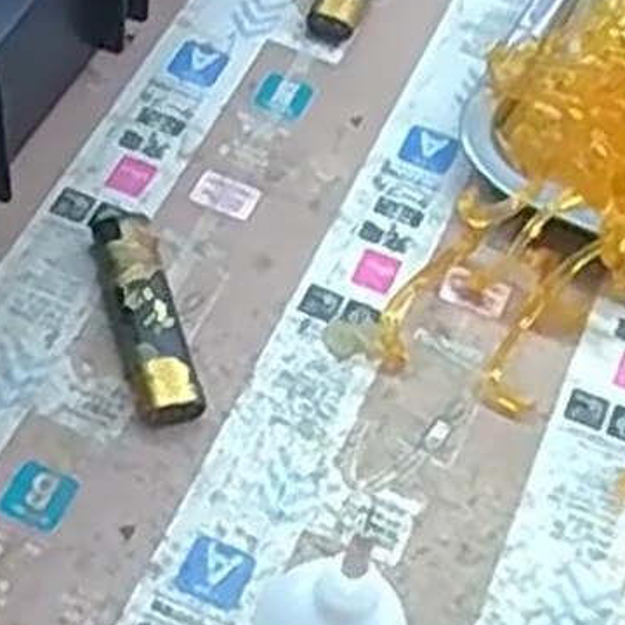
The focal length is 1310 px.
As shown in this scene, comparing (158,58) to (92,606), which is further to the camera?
(158,58)

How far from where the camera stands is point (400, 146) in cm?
49.6

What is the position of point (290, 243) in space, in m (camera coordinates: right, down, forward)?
(-0.008, -0.024, 0.464)

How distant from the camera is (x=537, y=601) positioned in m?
0.395

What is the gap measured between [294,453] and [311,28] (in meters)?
0.189

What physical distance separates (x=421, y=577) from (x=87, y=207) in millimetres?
177

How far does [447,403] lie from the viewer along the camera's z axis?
17.02 inches

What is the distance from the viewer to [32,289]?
44.1 centimetres

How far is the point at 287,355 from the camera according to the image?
43.7 centimetres

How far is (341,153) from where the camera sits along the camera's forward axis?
491mm

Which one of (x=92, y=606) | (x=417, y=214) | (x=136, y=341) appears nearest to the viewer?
(x=92, y=606)

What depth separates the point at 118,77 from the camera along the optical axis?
1.637 ft

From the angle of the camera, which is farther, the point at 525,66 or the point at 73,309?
the point at 525,66

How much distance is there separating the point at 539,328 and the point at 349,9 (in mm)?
156

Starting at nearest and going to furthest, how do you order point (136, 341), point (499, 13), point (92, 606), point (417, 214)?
point (92, 606) < point (136, 341) < point (417, 214) < point (499, 13)

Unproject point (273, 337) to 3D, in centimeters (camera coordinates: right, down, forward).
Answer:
(-1.3, 0.9, 44.0)

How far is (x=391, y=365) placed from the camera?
17.24 inches

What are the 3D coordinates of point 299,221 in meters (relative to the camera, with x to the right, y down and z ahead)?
(-0.005, -0.033, 0.470)

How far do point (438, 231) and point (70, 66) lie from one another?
0.148 m

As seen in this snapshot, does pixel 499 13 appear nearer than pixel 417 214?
No

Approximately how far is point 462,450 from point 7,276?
16.4cm

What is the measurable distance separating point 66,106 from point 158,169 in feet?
0.144

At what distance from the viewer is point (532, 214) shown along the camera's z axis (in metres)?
0.451
